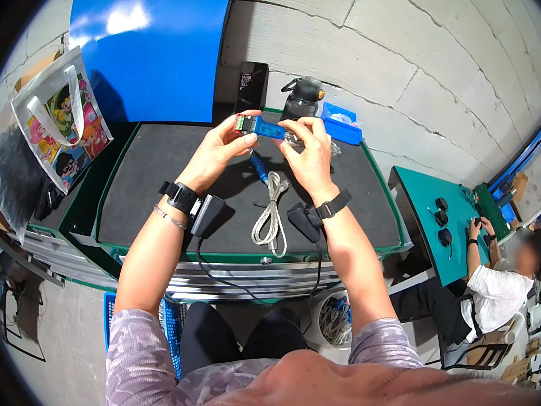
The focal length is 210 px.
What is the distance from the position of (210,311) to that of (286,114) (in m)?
0.673

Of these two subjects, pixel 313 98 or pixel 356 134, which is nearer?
pixel 313 98

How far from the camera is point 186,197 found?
0.283 metres

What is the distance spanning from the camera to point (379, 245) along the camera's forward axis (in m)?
0.417

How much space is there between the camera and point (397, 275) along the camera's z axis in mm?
1393

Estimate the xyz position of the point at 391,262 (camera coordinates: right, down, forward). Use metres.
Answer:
(0.978, 0.487, 1.442)

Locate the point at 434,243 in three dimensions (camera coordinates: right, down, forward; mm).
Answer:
(663, 168, 640)

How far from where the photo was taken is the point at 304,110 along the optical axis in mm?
501

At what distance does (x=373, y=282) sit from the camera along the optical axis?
32.1 centimetres

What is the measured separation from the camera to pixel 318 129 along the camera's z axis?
1.086ft

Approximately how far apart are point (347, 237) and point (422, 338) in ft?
5.290

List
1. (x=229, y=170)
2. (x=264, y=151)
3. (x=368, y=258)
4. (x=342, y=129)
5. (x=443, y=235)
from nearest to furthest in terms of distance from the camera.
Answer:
(x=368, y=258)
(x=229, y=170)
(x=264, y=151)
(x=342, y=129)
(x=443, y=235)

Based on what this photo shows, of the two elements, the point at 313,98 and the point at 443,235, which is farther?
the point at 443,235

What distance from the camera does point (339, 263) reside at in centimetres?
34.9

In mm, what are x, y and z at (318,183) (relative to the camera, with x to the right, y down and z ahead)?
(78, -31, 333)

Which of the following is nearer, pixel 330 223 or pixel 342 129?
pixel 330 223

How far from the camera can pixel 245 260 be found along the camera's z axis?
354 mm

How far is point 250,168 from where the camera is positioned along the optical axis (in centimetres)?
46.0

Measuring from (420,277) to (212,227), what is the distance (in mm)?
874

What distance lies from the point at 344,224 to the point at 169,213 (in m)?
0.280

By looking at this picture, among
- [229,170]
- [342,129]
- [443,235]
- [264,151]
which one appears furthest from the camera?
[443,235]

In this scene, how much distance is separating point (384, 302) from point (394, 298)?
1.183 m

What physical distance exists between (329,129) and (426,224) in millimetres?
578
